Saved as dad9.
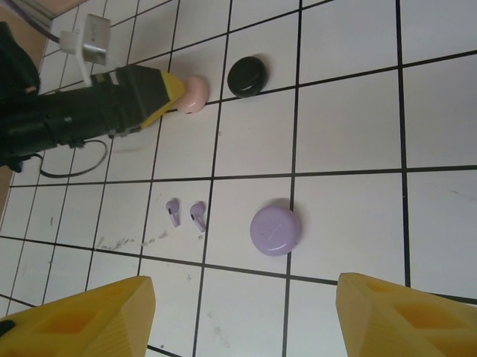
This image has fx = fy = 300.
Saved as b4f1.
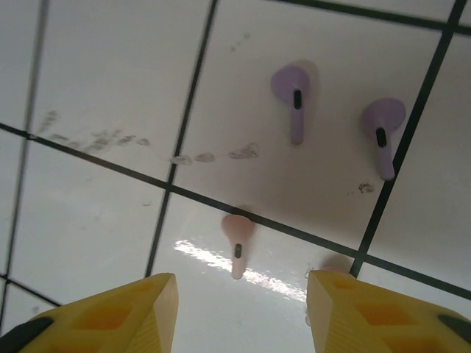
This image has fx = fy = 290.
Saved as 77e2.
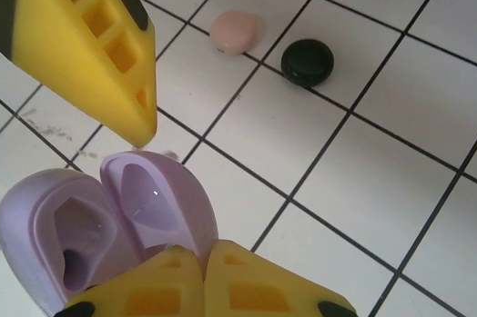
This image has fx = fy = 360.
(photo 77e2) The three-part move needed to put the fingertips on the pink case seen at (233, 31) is 3.5 cm right, 0.1 cm up and 30.6 cm forward.
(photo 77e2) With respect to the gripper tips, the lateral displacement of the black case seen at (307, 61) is 10.2 cm right.
